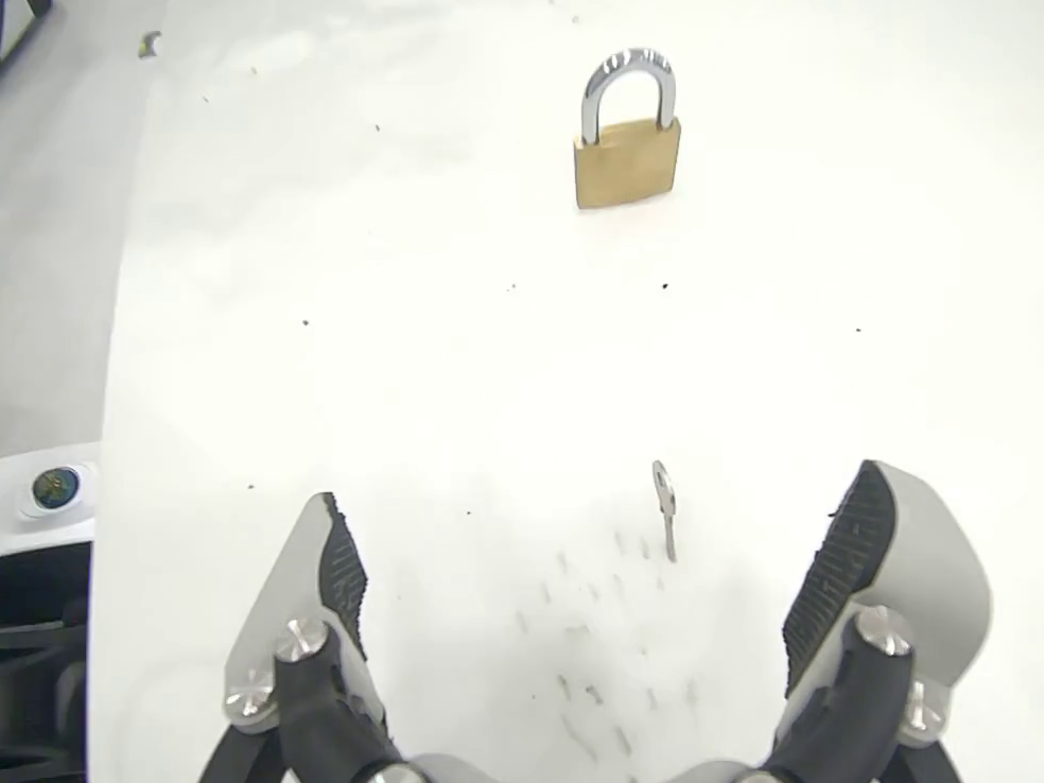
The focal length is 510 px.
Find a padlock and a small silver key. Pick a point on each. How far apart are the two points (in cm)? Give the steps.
Padlock: at (627, 156), depth ~ 20.9 cm
Small silver key: at (665, 505), depth ~ 18.5 cm
Offset in the image plane ~ 14.5 cm
Depth offset = 20.9 - 18.5 = 2.4 cm
Straight-line distance = sqrt(offset in the image plane**2 + depth offset**2) = sqrt(14.5**2 + 2.4**2) = 14.7 cm
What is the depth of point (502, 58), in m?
0.269
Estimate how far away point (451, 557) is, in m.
0.183
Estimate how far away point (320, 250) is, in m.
0.235
